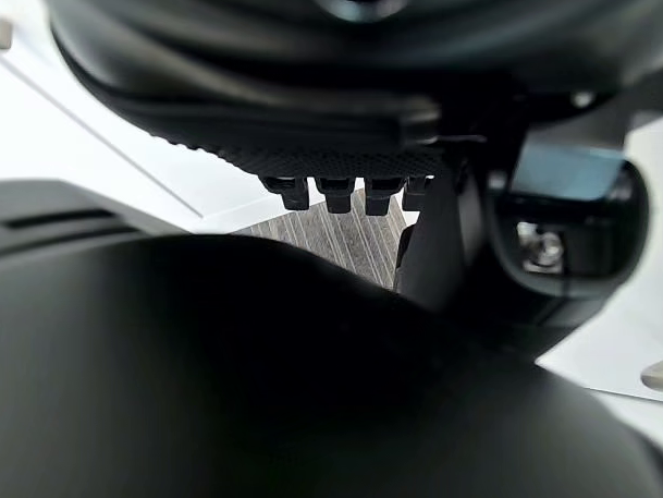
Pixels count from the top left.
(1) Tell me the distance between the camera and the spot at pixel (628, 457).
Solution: ~1.9in
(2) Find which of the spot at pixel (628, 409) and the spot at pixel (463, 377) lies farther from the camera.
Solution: The spot at pixel (628, 409)
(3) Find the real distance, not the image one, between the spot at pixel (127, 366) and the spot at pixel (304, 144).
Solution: ~1.9in
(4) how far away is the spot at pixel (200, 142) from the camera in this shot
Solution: ~2.5in
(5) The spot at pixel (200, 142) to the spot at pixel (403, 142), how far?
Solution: ~1.5in
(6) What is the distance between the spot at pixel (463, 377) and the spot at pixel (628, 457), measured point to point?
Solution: ~1.1in
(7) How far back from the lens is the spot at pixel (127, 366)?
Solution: ~2.0in
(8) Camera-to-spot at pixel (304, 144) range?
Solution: ~2.4in
